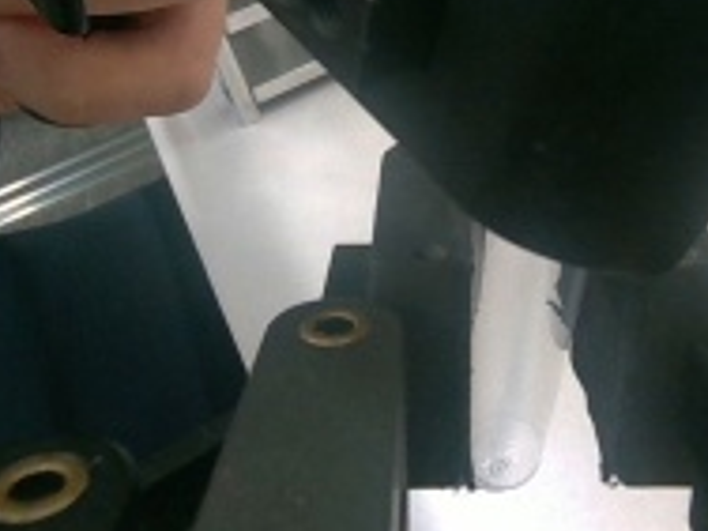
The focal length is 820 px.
- proximity winner the spot at (x=638, y=348) vs the spot at (x=47, y=163): spot at (x=638, y=348)
- depth reading for the spot at (x=370, y=465) (m): 0.07
- the spot at (x=212, y=133) z-depth (m): 0.29
- the spot at (x=5, y=416) camera depth (m): 0.29
- camera-to-spot at (x=246, y=224) distance (m): 0.26
